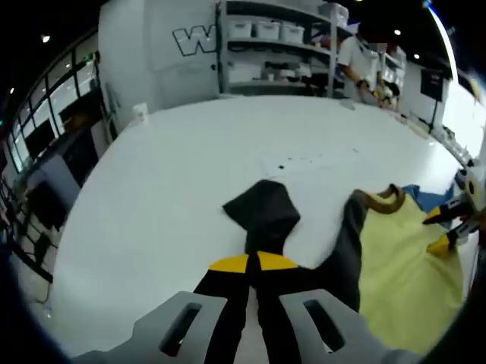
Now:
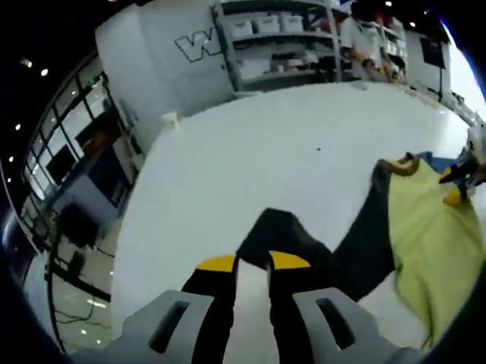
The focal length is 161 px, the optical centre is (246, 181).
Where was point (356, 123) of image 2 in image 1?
[334, 141]
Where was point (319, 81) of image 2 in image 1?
[308, 94]
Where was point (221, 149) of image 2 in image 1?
[165, 152]
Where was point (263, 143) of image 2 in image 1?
[209, 152]
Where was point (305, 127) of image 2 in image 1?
[267, 139]
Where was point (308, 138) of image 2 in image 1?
[266, 152]
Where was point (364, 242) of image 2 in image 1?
hidden
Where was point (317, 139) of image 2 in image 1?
[276, 155]
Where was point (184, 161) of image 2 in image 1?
[127, 161]
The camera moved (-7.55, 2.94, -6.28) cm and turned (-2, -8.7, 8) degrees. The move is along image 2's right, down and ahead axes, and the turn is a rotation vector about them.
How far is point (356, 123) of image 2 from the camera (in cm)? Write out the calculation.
In image 1: (334, 141)
Lens distortion: too large to triangulate
Estimated depth ≈ 37.6 cm
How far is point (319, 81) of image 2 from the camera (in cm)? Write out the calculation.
In image 1: (308, 94)
Lens distortion: too large to triangulate
Estimated depth ≈ 186.7 cm
